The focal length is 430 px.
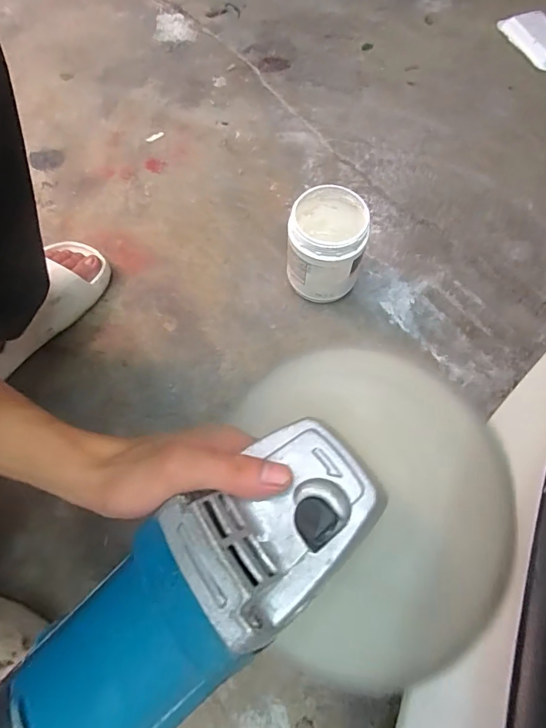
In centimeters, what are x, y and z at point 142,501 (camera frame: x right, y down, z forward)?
(-6.9, 7.2, 24.3)

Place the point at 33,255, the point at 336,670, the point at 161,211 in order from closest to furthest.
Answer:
the point at 336,670
the point at 33,255
the point at 161,211

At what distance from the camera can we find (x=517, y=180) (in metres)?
0.694

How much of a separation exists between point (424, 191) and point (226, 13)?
0.570 m

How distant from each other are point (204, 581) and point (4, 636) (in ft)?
1.087

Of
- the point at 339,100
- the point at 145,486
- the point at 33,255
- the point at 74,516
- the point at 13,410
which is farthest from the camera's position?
the point at 339,100

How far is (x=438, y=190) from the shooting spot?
67.5cm

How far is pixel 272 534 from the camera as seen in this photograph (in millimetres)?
238

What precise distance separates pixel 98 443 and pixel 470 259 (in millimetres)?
569

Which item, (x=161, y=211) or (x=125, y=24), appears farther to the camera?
(x=125, y=24)

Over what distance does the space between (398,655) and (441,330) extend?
15.76 inches

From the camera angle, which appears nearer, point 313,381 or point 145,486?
point 145,486

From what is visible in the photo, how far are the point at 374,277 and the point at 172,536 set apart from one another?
0.487 m

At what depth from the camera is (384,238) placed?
644 millimetres

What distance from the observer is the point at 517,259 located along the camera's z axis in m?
0.617

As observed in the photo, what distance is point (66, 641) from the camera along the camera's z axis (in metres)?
0.245

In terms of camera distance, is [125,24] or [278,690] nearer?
[278,690]

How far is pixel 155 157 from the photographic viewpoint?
69.5cm

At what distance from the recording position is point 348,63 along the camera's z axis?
2.567 feet

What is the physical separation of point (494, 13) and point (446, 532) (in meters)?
1.105

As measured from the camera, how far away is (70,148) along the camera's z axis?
702mm

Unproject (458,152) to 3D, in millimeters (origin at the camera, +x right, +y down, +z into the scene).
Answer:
(338, -386, 735)

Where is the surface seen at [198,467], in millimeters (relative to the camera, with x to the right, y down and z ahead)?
(-39, 53, 237)
